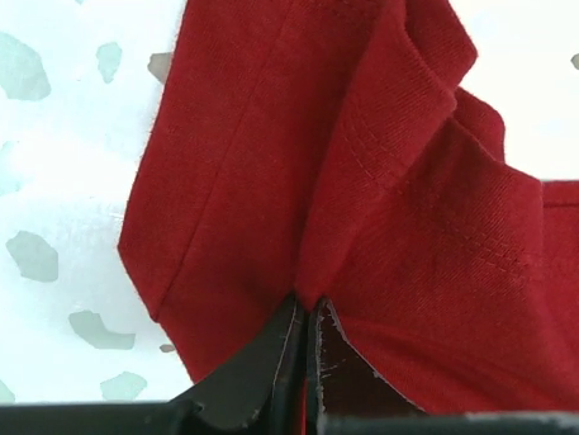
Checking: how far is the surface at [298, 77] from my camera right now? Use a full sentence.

The depth of the surface at [298, 77] is 12.9 cm.

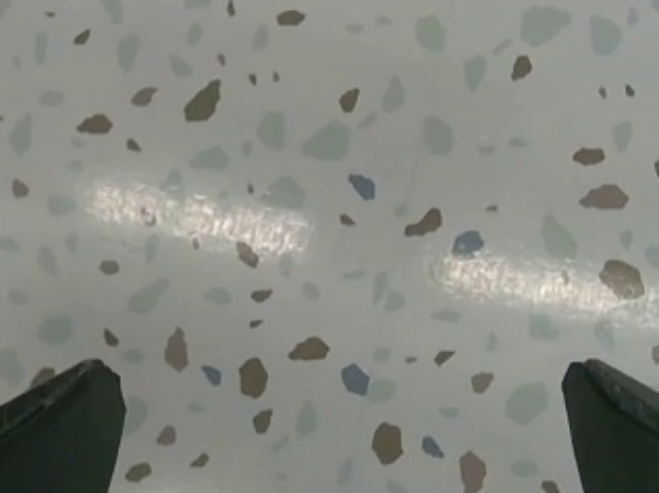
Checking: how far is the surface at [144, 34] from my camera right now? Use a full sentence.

The depth of the surface at [144, 34] is 42.4 cm.

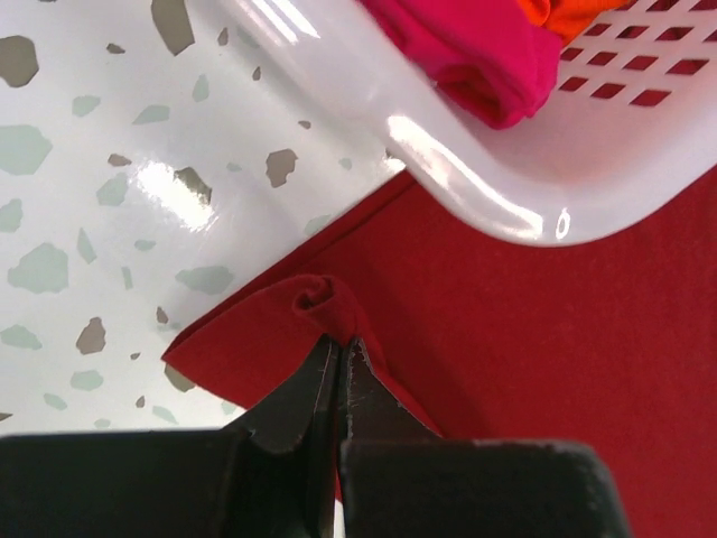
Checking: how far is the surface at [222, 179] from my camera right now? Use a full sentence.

The depth of the surface at [222, 179] is 18.5 cm.

